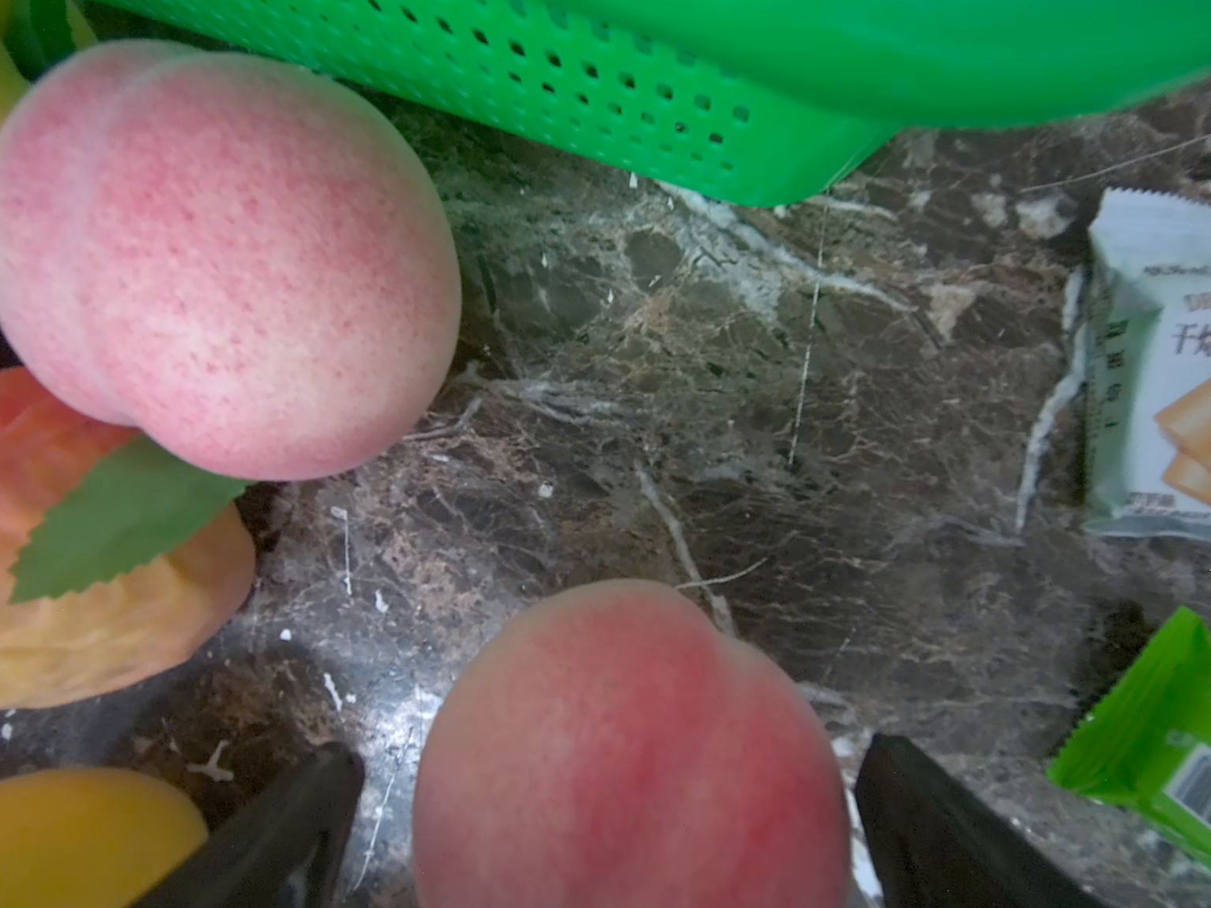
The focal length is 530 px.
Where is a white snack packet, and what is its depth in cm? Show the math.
Pixel: (1198, 367)
Edge pixels: (1198, 203), (1198, 538)
Apparent size = 538 - 203 = 335 px
Physical size ≈ 8.4 cm
Distance from the camera = focal length * physical size / apparent size = 530 * 8.4 / 335 = 13.3 cm
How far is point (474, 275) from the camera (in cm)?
15.6
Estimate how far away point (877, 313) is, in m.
0.150
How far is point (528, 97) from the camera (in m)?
0.119
